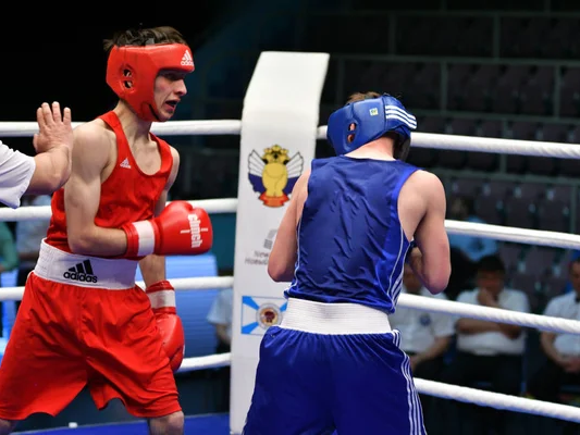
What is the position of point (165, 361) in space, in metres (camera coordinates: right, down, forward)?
(-0.34, 0.39, 4.84)

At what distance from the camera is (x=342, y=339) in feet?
13.6

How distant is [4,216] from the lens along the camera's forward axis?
5.43m

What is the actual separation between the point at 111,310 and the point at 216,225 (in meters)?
7.13

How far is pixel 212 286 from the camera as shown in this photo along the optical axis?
6.01m

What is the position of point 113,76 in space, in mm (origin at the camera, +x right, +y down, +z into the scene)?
(-477, -381, 4844)

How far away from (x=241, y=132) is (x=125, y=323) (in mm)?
1335

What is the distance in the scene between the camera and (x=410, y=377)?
4.19 meters

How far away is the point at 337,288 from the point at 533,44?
33.4 feet

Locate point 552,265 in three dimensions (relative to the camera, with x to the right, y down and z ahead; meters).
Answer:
(1.70, 0.31, 11.58)

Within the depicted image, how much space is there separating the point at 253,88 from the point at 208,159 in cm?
841

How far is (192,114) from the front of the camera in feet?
52.7

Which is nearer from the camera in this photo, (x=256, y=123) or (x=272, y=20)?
(x=256, y=123)

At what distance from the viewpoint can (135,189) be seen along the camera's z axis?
479 centimetres

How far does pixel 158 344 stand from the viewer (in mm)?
4844

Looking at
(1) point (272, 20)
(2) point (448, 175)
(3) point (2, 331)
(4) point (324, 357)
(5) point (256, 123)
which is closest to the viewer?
(4) point (324, 357)

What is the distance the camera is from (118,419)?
8247mm

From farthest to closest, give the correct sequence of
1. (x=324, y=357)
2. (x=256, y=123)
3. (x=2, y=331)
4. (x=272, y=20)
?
(x=272, y=20) > (x=2, y=331) > (x=256, y=123) > (x=324, y=357)

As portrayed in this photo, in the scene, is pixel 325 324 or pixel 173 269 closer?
pixel 325 324

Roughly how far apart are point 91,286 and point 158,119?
0.49m

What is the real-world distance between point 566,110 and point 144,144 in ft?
28.7

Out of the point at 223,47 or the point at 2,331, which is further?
the point at 223,47

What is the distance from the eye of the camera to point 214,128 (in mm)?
5890
